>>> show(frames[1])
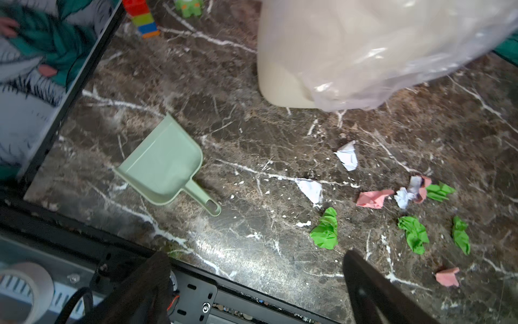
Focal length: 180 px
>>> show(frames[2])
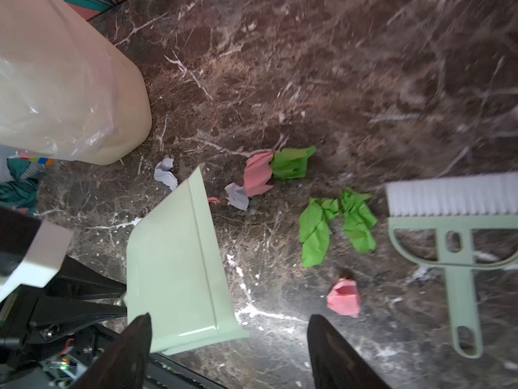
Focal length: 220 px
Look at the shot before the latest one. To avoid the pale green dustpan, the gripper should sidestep right.
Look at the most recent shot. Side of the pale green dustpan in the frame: left.
